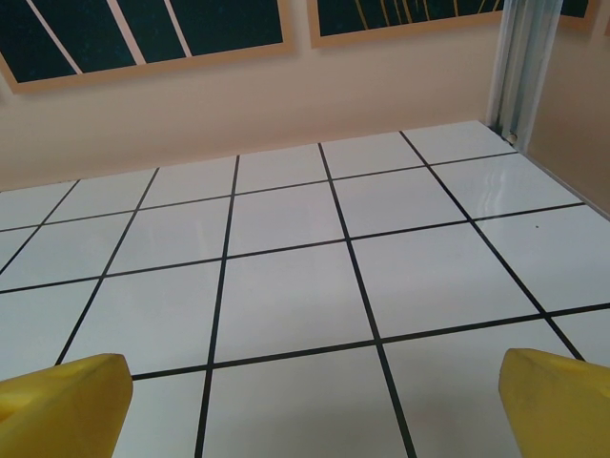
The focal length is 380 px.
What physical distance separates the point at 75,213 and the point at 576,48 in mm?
540

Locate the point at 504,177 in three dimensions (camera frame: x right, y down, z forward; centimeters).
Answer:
(18.6, -5.1, 34.7)

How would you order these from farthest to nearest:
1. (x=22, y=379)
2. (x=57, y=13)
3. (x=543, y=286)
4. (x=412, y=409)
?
(x=57, y=13)
(x=543, y=286)
(x=412, y=409)
(x=22, y=379)

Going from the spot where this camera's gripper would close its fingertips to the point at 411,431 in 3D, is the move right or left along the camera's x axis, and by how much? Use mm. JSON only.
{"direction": "right", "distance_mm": 49}

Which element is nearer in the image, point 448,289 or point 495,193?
point 448,289

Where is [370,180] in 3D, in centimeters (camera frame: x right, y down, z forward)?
(6.5, -5.2, 37.3)

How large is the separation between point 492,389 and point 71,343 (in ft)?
0.847

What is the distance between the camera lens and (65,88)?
434 millimetres

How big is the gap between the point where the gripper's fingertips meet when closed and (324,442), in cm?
10.8

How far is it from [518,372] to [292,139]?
432 mm

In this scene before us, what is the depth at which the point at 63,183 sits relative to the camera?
460 millimetres

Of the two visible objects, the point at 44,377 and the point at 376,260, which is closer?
the point at 44,377

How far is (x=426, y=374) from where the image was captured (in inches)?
7.86

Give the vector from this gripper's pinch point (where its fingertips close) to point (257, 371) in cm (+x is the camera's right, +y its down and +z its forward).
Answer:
(-2.9, 4.4, 12.1)

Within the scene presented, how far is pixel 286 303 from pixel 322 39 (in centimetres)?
32.1

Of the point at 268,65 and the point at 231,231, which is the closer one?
the point at 231,231

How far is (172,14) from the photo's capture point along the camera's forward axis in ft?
1.323

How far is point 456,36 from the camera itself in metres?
0.436

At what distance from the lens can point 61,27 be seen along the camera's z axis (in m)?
0.402

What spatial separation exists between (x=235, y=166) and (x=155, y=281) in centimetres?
19.0

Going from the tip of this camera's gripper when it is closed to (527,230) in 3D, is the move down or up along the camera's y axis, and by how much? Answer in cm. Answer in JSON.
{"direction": "up", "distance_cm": 3.6}

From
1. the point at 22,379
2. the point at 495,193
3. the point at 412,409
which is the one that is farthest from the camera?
the point at 495,193

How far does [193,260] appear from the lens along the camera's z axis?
1.000ft

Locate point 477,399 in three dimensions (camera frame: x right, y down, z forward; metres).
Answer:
(0.086, 0.083, 0.186)

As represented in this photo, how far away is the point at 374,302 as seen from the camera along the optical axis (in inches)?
9.64

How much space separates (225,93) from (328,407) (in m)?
0.381

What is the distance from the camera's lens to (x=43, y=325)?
10.41 inches
